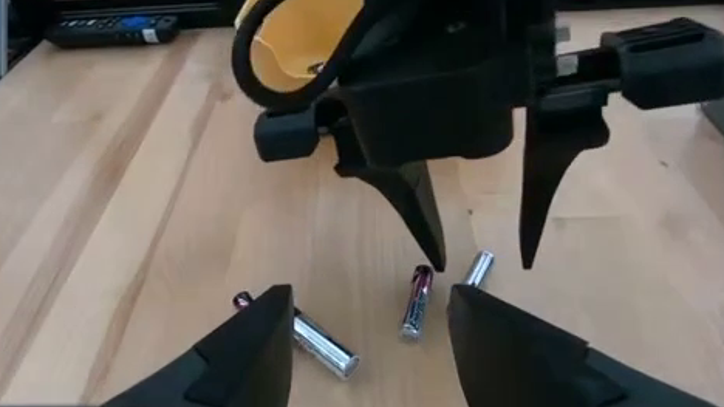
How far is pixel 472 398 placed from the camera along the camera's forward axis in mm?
94

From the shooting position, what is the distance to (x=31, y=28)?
0.520 m

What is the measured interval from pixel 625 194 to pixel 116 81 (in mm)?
421

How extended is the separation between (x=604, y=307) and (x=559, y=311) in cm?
2.3

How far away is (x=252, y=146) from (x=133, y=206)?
94mm

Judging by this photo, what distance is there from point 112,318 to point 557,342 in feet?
0.782

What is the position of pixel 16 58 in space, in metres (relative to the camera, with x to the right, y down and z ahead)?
(-0.358, -0.151, 0.495)

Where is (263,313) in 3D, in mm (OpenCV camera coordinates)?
(-17, 19, 87)

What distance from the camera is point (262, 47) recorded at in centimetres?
32.0

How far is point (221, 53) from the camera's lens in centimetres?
48.1

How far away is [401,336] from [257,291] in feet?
0.261

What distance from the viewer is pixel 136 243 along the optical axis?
291 millimetres

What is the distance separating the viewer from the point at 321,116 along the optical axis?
220mm

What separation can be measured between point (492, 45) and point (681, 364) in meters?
0.178

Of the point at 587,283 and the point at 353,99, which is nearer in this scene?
the point at 353,99

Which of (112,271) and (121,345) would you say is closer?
(121,345)

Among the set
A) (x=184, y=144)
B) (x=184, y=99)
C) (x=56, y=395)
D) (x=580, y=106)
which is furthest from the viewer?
(x=184, y=99)

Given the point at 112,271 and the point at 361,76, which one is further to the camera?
the point at 112,271

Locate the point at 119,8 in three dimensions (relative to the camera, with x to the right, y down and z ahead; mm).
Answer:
(-266, -214, 536)

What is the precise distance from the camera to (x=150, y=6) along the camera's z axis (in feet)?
1.757

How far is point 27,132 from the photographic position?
0.387 metres

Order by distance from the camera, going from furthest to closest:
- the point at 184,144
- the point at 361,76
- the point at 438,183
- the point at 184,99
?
1. the point at 184,99
2. the point at 184,144
3. the point at 438,183
4. the point at 361,76

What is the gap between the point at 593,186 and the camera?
32.2 cm
